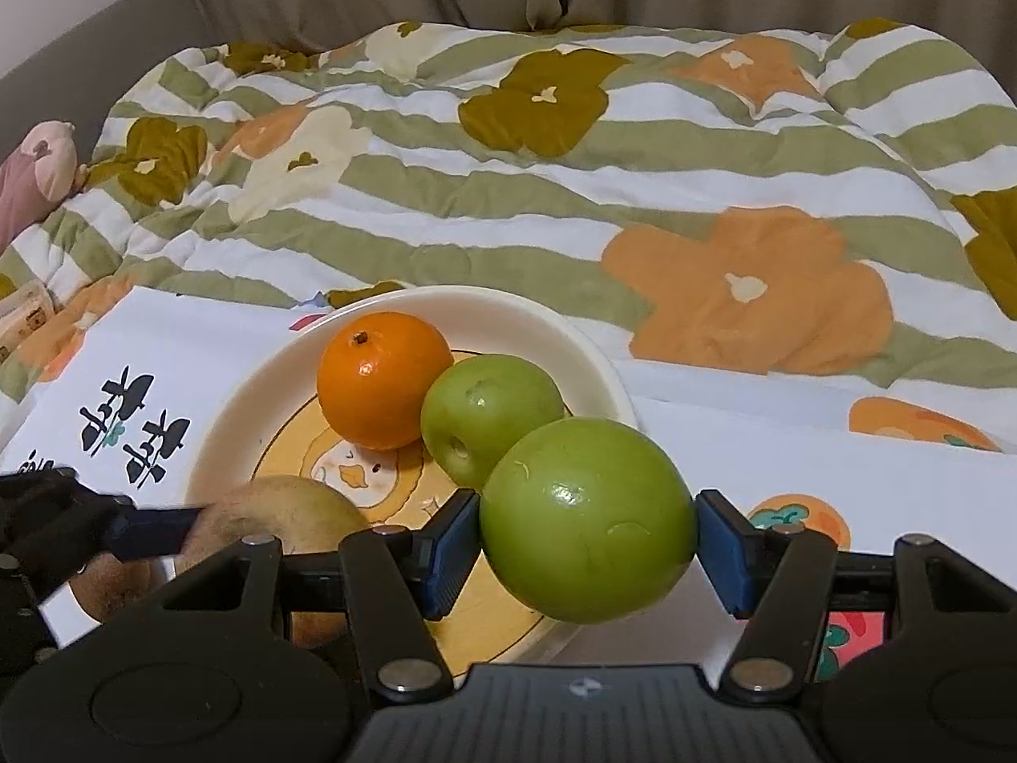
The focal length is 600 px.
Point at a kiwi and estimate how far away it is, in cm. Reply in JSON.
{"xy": [104, 590], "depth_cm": 19.2}
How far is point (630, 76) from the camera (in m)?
0.760
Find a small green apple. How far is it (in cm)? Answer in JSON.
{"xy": [491, 420], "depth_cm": 21.0}
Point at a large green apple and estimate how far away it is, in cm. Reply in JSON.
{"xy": [587, 520], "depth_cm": 11.9}
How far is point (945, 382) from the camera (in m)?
0.448
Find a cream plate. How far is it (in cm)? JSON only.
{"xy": [568, 338], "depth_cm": 25.3}
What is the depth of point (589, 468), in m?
0.124
